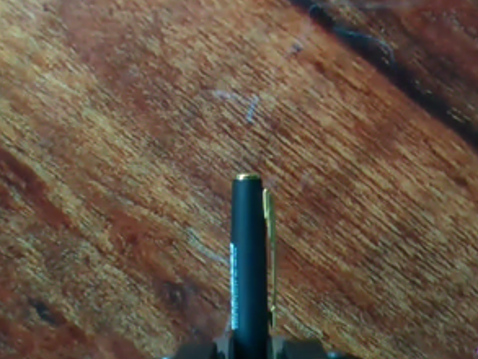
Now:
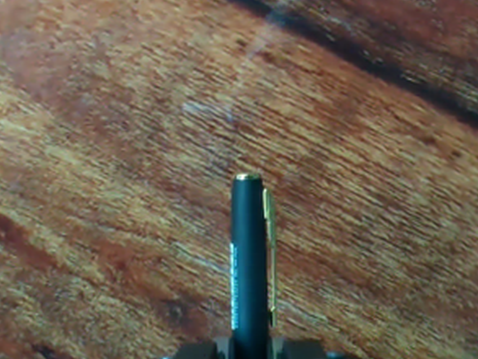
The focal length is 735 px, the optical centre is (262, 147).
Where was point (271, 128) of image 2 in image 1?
[308, 136]
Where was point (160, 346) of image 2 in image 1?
[153, 326]
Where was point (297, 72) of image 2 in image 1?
[345, 87]
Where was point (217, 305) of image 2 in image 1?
[217, 298]
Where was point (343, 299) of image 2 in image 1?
[342, 318]
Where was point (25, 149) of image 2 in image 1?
[63, 106]
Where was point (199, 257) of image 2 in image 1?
[210, 247]
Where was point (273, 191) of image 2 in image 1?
[294, 198]
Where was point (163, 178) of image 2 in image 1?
[192, 163]
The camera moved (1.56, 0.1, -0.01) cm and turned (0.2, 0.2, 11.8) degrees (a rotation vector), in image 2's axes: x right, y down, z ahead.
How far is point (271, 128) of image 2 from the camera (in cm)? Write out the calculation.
In image 1: (308, 136)
Lens distortion: small
Without the rotation = (308, 136) rotated by (-0.2, -0.2, -11.8) degrees = (302, 130)
Disparity in x = 302 - 271 = 31 px
Pixels from centre = 302 - 262 = 40 px
Depth = (focal length · move right - pixels from centre · move ahead) / disparity = (735 · 1.56 - 40 · (-0.01)) / 31 = (1146.6 - (-0.4)) / 31 = 1147 / 31 = 37.0 cm
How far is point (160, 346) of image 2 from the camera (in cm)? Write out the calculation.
In image 1: (153, 326)
Lens distortion: small
Without the rotation = (153, 326) rotated by (-0.2, -0.2, -11.8) degrees = (190, 348)
Disparity in x = 190 - 160 = 30 px
Pixels from centre = 190 - 262 = -72 px
Depth = (focal length · move right - pixels from centre · move ahead) / disparity = (735 · 1.56 - (-72) · (-0.01)) / 30 = (1146.6 - 0.72) / 30 = 1145.88 / 30 = 38.2 cm
